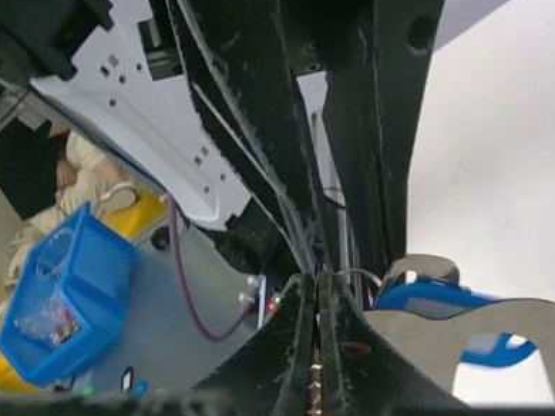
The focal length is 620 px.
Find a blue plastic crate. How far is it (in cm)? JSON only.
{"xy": [77, 269], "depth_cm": 87.8}
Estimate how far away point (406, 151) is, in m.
0.159
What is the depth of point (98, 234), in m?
0.963
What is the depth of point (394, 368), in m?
0.088
